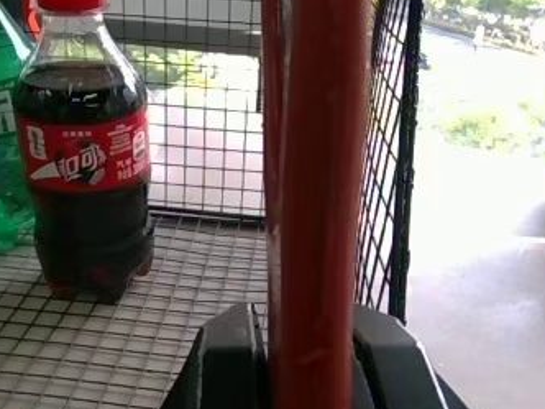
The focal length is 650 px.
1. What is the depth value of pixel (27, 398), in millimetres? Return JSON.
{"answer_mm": 257}
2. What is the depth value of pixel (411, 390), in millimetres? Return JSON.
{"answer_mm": 68}
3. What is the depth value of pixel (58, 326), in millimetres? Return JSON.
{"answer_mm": 303}
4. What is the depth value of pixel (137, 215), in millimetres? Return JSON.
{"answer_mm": 317}
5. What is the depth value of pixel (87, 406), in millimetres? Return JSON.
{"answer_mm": 255}
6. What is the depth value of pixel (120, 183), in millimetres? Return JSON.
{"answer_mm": 300}
